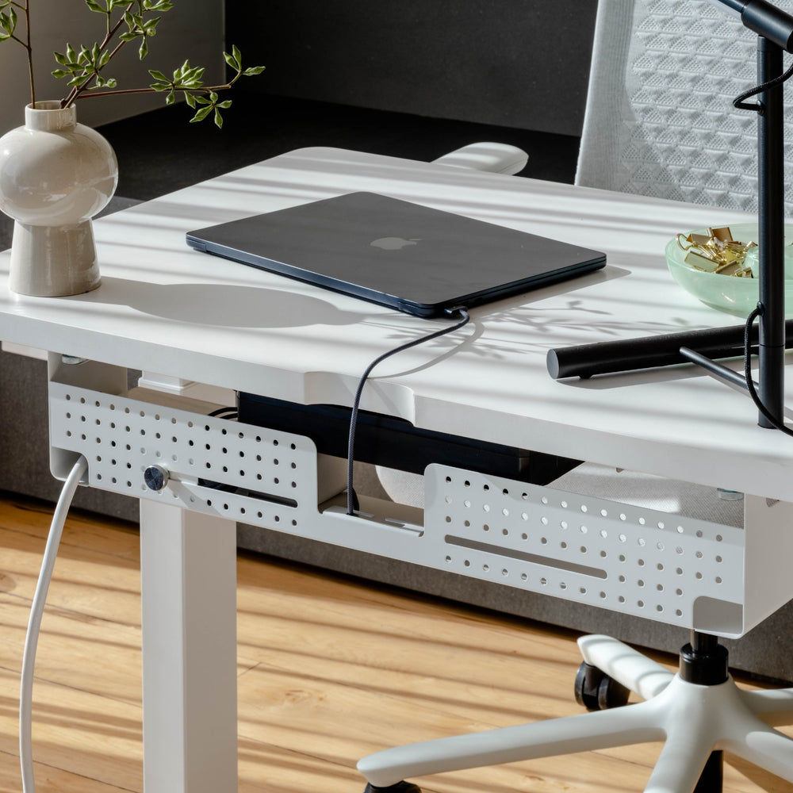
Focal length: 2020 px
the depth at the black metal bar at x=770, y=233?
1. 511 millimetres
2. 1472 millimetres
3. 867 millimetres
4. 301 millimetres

2

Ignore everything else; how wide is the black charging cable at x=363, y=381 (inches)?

0.2 inches

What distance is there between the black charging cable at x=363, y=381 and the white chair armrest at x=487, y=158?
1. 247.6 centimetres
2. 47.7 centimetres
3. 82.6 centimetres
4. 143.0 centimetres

3

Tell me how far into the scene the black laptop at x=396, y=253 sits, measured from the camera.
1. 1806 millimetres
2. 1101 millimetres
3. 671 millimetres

1

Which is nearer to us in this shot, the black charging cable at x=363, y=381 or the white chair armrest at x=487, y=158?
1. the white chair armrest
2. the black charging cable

2

